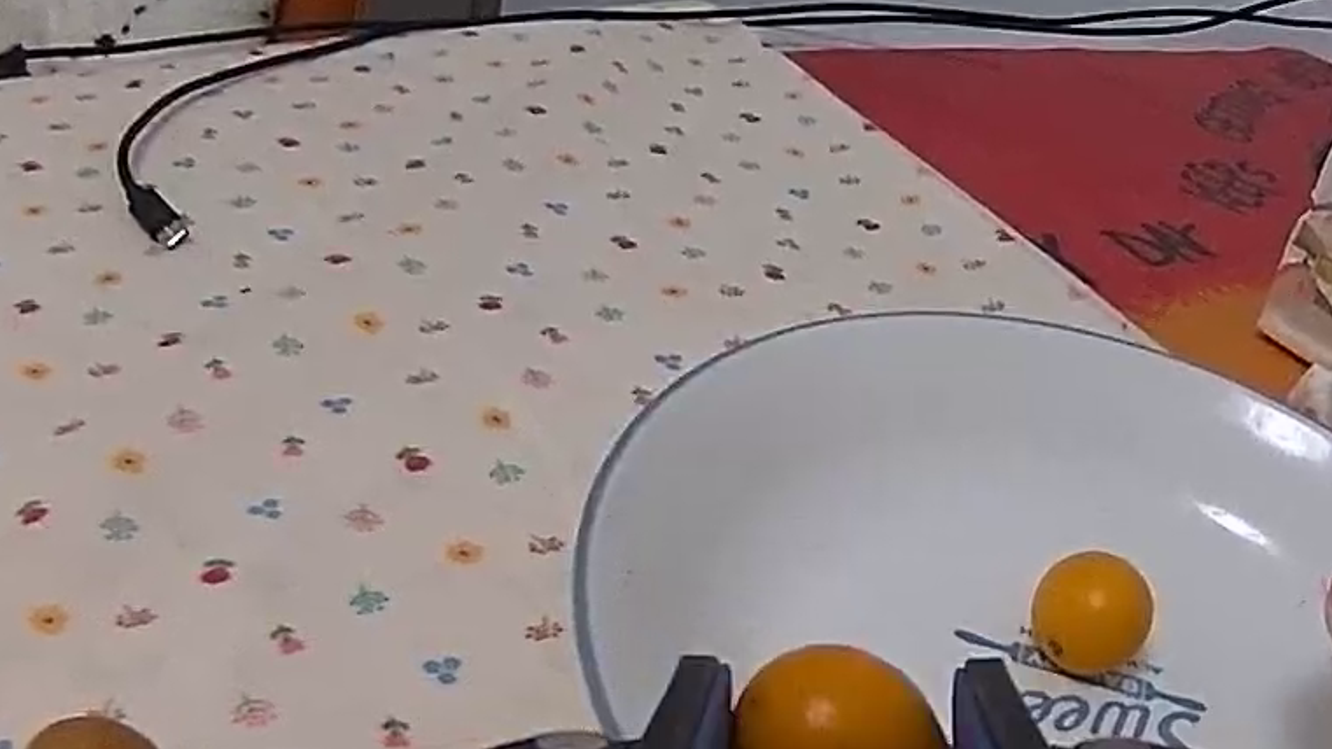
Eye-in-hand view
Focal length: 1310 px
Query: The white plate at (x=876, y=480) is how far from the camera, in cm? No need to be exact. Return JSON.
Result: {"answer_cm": 29}
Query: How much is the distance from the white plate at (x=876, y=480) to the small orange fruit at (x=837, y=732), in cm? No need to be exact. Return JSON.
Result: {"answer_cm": 15}
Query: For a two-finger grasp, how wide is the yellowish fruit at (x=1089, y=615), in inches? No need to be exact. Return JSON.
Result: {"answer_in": 1}
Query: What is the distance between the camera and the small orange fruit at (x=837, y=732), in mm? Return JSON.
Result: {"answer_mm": 147}
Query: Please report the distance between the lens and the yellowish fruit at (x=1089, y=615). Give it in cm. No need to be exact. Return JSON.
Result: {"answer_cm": 26}
